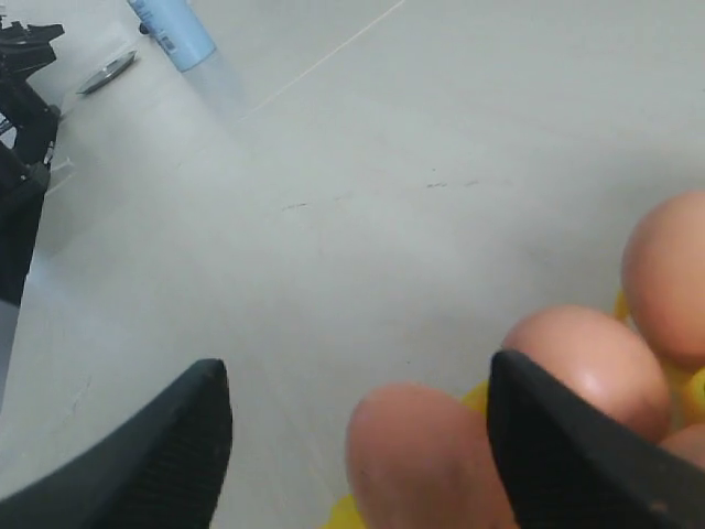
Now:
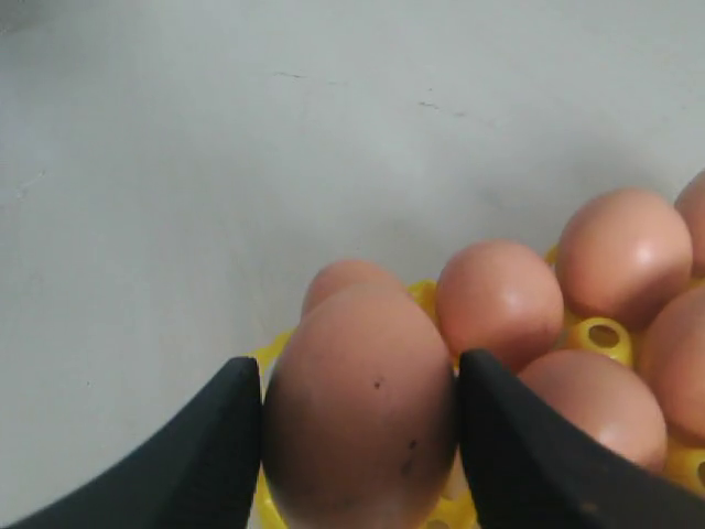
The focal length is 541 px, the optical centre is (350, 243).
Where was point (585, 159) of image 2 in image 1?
[621, 181]
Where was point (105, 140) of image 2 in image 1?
[140, 329]
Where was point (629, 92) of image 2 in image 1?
[640, 98]
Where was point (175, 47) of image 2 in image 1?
[190, 218]
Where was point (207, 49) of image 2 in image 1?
[218, 209]
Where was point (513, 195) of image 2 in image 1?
[558, 246]
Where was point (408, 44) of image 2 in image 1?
[400, 137]
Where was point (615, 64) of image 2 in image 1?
[613, 78]
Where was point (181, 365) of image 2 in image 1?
out of view
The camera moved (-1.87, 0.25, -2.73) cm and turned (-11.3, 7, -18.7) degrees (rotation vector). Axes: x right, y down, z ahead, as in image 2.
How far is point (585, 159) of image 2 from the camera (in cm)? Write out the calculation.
In image 1: (621, 181)
Lens distortion: small
Without the rotation = (621, 181) rotated by (11.3, -7, 18.7) degrees = (572, 156)
Shift in x = 572 - 585 = -13 px
Pixels from centre = 572 - 350 = 222 px
Depth = (focal length * move right - pixels from centre * move ahead) / shift = (541 * (-1.87) - 222 * (-2.73)) / (-13) = (-1011.67 - (-606.06)) / (-13) = -405.61 / (-13) = 31.2 cm
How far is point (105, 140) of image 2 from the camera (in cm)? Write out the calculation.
In image 1: (140, 329)
Lens distortion: small
Without the rotation = (140, 329) rotated by (11.3, -7, 18.7) degrees = (60, 138)
Shift in x = 60 - 105 = -45 px
Pixels from centre = 60 - 350 = -290 px
Depth = (focal length * move right - pixels from centre * move ahead) / shift = (541 * (-1.87) - (-290) * (-2.73)) / (-45) = (-1011.67 - 791.7) / (-45) = -1803.37 / (-45) = 40.1 cm
